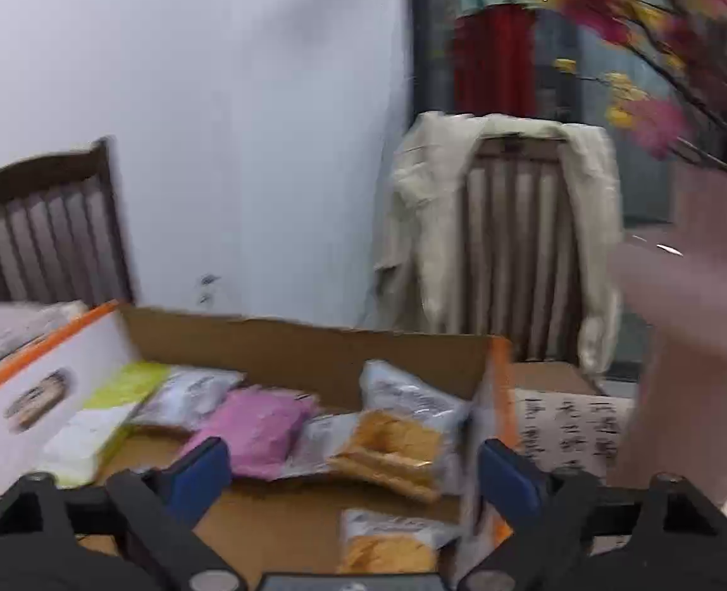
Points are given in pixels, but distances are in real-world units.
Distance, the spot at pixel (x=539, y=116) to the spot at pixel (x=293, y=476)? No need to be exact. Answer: 1097 millimetres
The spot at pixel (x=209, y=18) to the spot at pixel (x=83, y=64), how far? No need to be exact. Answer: 595 millimetres
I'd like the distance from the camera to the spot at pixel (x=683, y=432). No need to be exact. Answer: 197 millimetres
